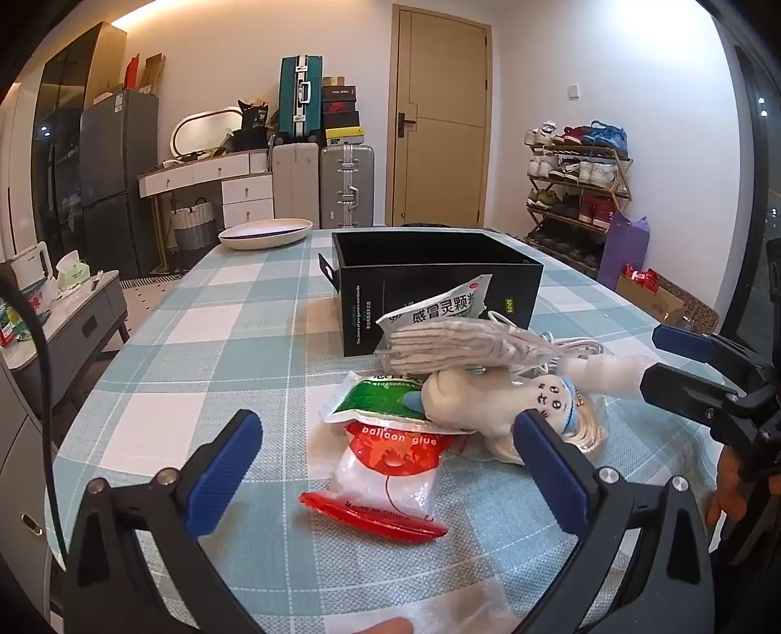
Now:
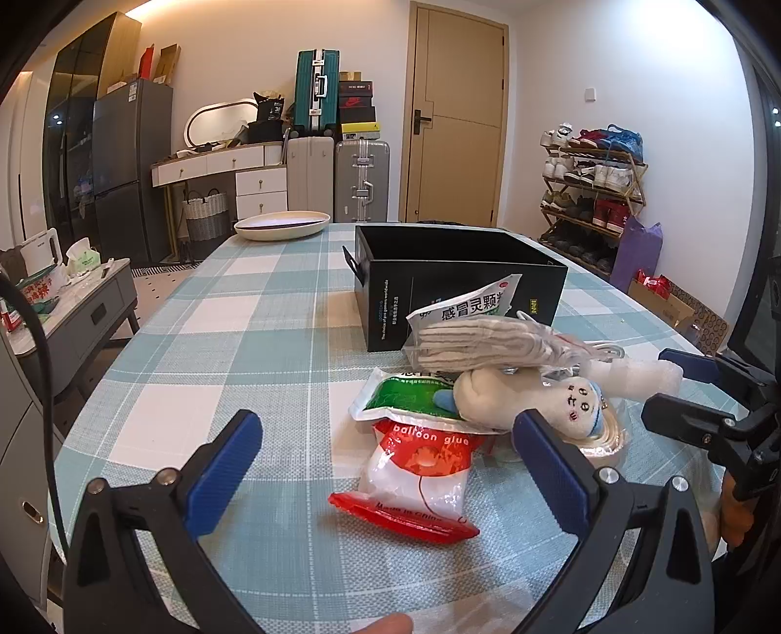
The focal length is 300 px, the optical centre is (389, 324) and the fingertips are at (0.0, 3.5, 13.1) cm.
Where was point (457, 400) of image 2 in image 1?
[424, 401]
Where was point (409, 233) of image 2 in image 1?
[382, 238]
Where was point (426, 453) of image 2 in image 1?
[394, 453]
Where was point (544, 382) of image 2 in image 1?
[515, 381]
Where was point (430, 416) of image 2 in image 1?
[398, 417]
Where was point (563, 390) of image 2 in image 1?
[533, 389]
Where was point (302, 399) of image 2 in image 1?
[280, 403]
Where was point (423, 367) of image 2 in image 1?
[395, 370]
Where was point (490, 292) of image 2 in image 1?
[460, 293]
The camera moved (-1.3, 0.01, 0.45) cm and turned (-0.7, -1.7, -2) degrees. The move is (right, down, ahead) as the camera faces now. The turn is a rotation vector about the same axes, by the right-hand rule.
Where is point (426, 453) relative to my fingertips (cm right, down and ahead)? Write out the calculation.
Match in image 1: (394, 453)
Lens distortion: too large to triangulate
Estimated depth ≈ 12.5 cm
Right of the camera ≈ 1.7 cm
Down from the camera ≈ 5.8 cm
Offset = (right, down, depth) - fingertips = (1.7, 5.8, 12.5) - (0.0, 3.5, 13.1) = (1.7, 2.3, -0.6) cm
Is that point where the fingertips would close? no
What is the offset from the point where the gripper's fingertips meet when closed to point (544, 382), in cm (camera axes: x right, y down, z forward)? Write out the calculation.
Match in image 1: (515, 381)
Lens distortion: too large to triangulate
Estimated depth ≈ 14.2 cm
Right of the camera ≈ 8.2 cm
Down from the camera ≈ 3.1 cm
Offset = (right, down, depth) - fingertips = (8.2, 3.1, 14.2) - (0.0, 3.5, 13.1) = (8.2, -0.4, 1.1) cm
Is that point where the fingertips would close? no
